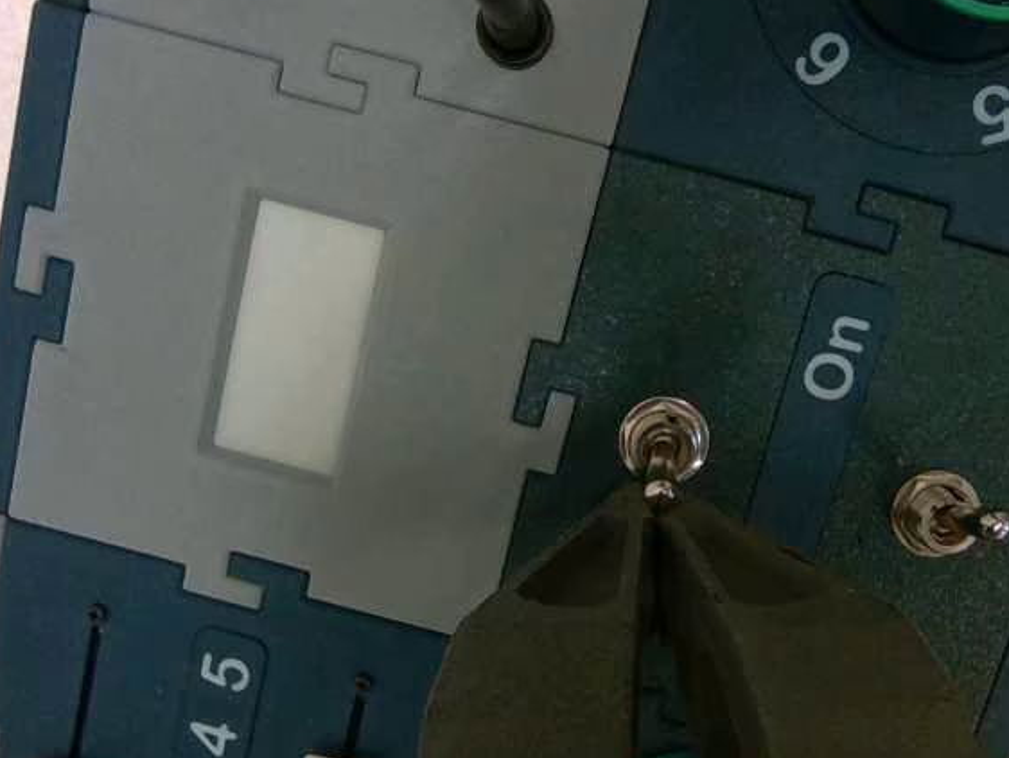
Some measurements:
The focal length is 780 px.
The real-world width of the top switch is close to 0.7 in.
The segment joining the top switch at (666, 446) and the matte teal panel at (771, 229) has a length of 1.7 in.
